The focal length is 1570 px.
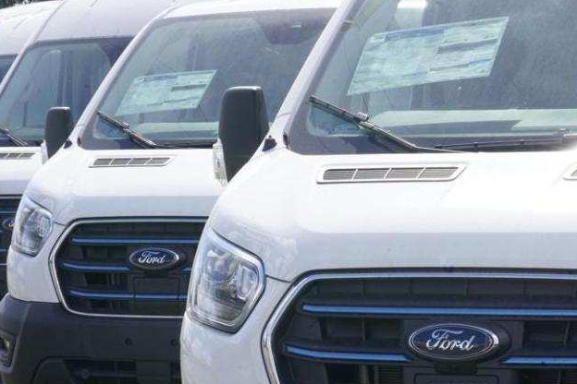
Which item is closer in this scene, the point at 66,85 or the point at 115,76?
the point at 115,76

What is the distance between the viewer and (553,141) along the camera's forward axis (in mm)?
4224

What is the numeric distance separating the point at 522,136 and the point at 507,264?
0.79 m

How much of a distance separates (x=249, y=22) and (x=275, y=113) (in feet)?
2.46

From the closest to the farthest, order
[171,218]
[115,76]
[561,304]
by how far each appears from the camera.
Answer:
[561,304] < [171,218] < [115,76]

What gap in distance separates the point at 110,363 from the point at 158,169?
0.92 metres

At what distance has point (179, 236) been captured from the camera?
21.7 ft

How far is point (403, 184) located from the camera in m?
4.09

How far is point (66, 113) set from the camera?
8.39 meters

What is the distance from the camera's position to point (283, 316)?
3.88 meters

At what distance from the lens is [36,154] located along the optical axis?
395 inches

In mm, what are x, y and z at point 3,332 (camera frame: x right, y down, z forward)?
(-1257, 622, 6987)

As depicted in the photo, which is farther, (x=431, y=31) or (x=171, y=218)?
(x=171, y=218)

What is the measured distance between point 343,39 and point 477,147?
91cm

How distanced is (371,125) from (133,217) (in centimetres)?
225

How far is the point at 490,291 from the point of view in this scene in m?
3.66

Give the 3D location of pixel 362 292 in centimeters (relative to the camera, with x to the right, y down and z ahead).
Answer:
(18, 24, 381)

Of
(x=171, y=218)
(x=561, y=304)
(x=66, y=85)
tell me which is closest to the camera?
(x=561, y=304)

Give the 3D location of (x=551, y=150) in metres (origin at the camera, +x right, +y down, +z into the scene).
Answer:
(0.70, -0.11, 4.19)

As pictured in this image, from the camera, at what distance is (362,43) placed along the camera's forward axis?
16.6 ft

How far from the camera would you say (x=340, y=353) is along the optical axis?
12.5 feet

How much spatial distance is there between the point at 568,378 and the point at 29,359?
3550 millimetres

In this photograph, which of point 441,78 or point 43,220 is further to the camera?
point 43,220
